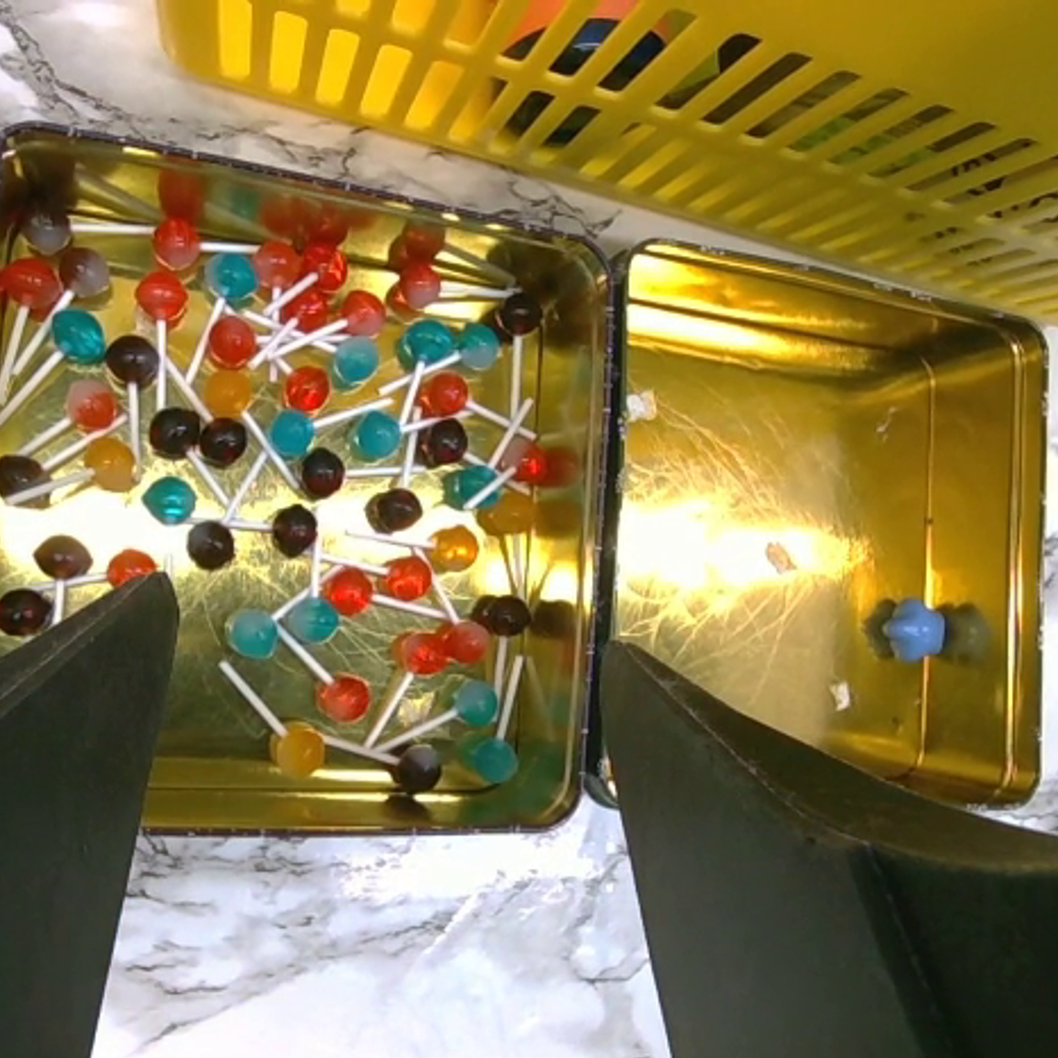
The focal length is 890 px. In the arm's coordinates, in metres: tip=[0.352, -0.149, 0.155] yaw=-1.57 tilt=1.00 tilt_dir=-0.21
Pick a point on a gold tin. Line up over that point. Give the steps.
Gold tin: at (763, 362)
Going straight down, the gripper lands at: (264, 653)
Offset right in the picture ~ 0.186 m
Offset up in the picture ~ 0.108 m
Picture right, in the arm's axes = (cos(yaw), sin(yaw)) = (cos(-1.57), sin(-1.57)) = (0.001, -1.000)
Picture up, in the arm's axes = (-sin(yaw), cos(yaw)) = (1.000, 0.001)
Move = offset right * picture right + offset up * picture up = 0.186 * (0.001, -1.000) + 0.108 * (1.000, 0.001) = (0.108, -0.186) m
New position = tip + move = (0.352, -0.149) + (0.108, -0.186) = (0.460, -0.335) m
Length of the move = sqrt(0.108**2 + (-0.186)**2) = 0.215 m
Lined up before moving (within 0.02 m)? 0.215 >= 0.02, so no
